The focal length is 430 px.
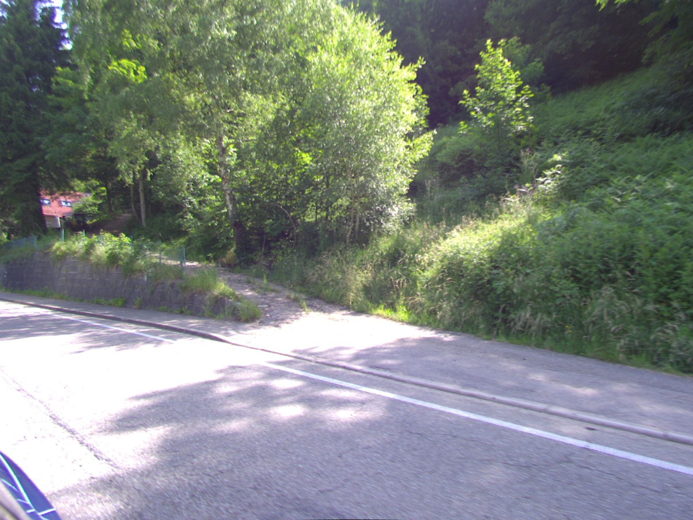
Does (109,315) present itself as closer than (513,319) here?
No

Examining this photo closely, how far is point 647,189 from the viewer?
9689 mm

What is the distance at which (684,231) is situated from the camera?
6935 millimetres

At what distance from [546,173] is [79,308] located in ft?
58.1

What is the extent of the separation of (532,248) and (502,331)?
206 cm

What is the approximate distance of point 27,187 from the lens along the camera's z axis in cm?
3221

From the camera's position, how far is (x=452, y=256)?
1103 centimetres

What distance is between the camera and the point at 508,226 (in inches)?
410

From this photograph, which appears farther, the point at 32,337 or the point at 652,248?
the point at 32,337

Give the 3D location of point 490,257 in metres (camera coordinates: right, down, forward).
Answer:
(3.06, -0.06, 9.12)

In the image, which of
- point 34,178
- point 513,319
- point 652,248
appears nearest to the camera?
point 652,248

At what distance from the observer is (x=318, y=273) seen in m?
14.1

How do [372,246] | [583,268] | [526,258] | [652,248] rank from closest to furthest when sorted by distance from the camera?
[652,248], [583,268], [526,258], [372,246]

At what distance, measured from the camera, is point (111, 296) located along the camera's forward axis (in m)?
16.7

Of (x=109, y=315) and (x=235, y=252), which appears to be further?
(x=235, y=252)

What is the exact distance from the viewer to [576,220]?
9928 millimetres

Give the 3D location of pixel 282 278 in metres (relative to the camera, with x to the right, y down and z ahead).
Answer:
(-2.26, 0.63, 15.25)

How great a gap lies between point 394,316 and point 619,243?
16.8 feet

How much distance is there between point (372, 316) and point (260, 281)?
5316 millimetres

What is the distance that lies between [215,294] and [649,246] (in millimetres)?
9995

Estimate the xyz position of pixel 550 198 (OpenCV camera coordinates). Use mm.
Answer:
(6861, -2015, 14410)

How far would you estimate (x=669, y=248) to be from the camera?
680cm

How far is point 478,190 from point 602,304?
1074 cm
